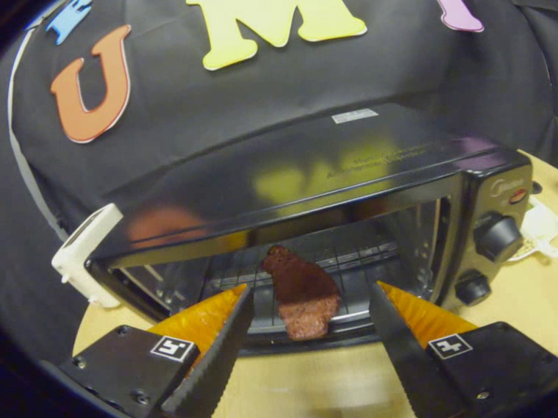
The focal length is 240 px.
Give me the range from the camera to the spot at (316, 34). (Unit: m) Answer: Around 0.359 m.
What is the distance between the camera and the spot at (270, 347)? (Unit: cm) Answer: Around 19.5 cm.
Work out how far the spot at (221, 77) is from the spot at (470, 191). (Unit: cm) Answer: Around 49.5 cm.
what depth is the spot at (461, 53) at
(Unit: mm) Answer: Around 322 mm.
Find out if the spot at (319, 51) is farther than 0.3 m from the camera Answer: Yes.
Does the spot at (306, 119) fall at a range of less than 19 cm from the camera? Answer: No.
